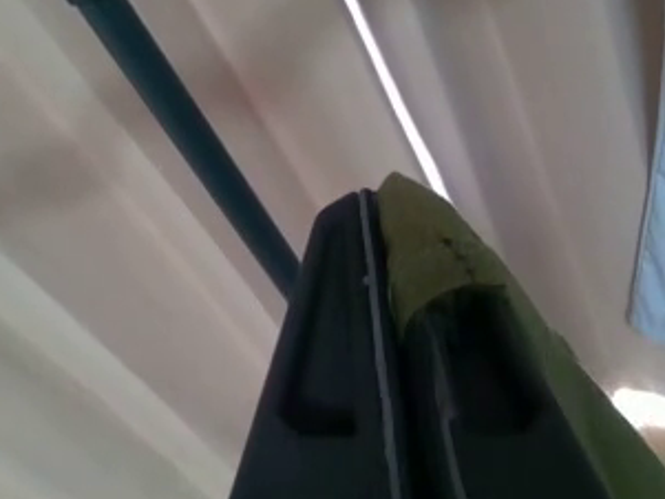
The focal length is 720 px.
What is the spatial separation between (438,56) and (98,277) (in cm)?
42.4

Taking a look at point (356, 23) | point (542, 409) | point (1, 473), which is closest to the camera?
point (542, 409)

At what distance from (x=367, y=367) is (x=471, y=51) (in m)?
0.64

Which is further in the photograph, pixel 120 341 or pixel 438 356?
pixel 120 341

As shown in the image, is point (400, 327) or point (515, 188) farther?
point (515, 188)

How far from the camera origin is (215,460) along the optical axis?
1.05m

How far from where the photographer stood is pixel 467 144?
70.7 centimetres

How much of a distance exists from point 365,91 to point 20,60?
302 mm

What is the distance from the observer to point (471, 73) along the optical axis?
694 mm

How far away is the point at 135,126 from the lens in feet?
2.14

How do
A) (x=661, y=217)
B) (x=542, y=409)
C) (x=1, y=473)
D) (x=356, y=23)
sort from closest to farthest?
1. (x=542, y=409)
2. (x=356, y=23)
3. (x=661, y=217)
4. (x=1, y=473)

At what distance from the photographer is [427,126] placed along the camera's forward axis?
2.262ft

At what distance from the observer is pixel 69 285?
0.77 m

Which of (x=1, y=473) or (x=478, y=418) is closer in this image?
(x=478, y=418)

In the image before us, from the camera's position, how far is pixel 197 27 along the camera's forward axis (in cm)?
63.7

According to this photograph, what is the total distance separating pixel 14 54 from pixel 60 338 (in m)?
0.34

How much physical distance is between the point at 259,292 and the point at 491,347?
0.75 metres

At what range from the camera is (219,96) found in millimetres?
682

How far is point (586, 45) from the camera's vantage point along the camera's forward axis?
2.219ft

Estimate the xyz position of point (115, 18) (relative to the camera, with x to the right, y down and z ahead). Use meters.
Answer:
(-0.087, -0.093, 0.290)

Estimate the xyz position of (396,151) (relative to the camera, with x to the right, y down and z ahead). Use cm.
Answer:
(6.3, -9.6, 71.2)

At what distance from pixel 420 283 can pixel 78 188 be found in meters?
0.67

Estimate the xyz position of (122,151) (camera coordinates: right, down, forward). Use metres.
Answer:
(-0.198, -0.093, 0.682)
